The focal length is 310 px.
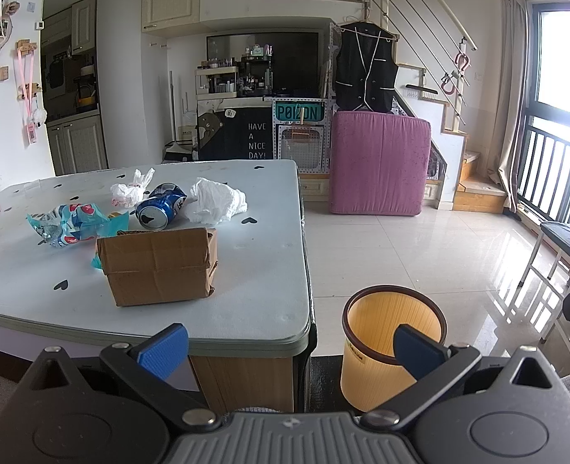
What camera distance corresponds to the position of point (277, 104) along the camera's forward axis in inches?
85.59

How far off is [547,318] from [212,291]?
6.171ft

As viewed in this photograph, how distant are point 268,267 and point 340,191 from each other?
6.229 ft

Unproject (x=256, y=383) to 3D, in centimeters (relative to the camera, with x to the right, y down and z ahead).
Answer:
(-3.7, 18.9, 35.7)

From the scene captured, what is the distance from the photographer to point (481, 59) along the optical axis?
2.250 metres

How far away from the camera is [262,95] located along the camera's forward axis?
2.259 m

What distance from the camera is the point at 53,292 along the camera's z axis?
355mm

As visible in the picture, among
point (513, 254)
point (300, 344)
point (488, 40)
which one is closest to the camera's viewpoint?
point (300, 344)

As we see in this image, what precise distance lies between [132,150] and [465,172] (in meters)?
2.955

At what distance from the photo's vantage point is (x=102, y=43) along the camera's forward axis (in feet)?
6.072

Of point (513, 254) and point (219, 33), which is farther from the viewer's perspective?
point (219, 33)

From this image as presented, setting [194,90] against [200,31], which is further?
[194,90]

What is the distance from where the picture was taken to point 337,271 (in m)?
1.707

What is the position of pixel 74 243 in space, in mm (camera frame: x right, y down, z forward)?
(-390, 15, 481)

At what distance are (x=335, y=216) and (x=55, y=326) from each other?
2126 millimetres

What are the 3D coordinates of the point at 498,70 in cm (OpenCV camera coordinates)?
(210.4, -166.8, 225.6)

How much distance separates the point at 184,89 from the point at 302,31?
1.160 meters

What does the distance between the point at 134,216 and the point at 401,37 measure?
225.9 cm

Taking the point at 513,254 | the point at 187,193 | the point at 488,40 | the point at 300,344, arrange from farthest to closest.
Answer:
1. the point at 488,40
2. the point at 513,254
3. the point at 187,193
4. the point at 300,344

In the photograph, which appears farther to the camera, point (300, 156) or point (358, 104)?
point (300, 156)

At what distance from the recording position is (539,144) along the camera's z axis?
81.90 inches

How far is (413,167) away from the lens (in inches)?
84.70

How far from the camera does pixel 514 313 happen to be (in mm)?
1333
